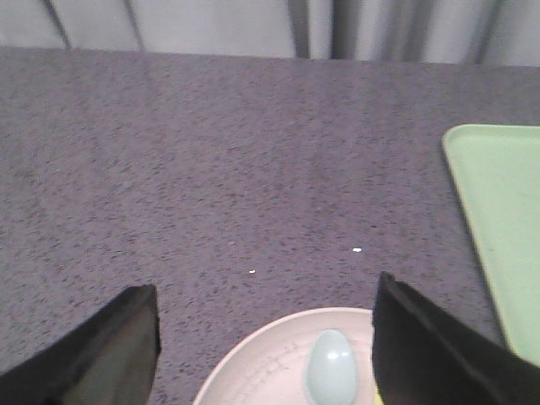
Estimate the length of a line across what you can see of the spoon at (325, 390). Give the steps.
True size ~ 3.1 cm
Edges: (306, 390), (356, 390)
Size in the image = 356 - 306 = 50 px
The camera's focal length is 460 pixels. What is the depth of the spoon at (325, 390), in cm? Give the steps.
Distance from the camera = focal length * true size / size in the image = 460 * 3.1 / 50 = 28.5 cm
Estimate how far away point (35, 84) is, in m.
0.538
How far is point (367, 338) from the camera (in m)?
0.313
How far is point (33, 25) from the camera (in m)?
0.574
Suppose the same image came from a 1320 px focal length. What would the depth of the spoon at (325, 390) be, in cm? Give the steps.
Distance from the camera = focal length * true size / size in the image = 1320 * 3.1 / 50 = 81.8 cm
